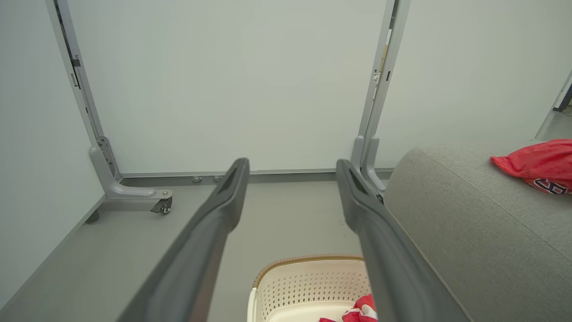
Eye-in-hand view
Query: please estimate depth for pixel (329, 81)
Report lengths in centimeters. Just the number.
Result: 77.8
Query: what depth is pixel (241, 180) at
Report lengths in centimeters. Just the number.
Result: 9.1
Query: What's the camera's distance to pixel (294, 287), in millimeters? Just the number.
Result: 496
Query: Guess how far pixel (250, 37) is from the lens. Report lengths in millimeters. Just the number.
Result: 673
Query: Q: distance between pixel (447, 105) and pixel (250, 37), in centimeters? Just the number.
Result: 81.9
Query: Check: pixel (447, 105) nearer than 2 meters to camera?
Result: Yep.
